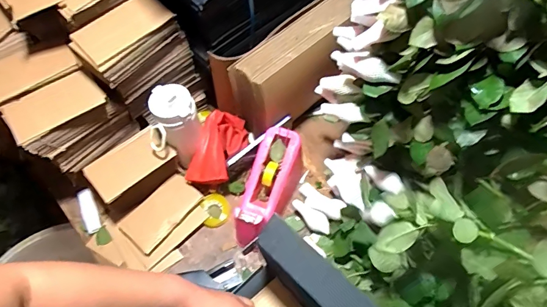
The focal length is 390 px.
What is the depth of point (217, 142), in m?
0.693
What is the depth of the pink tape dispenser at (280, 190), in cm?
69.9
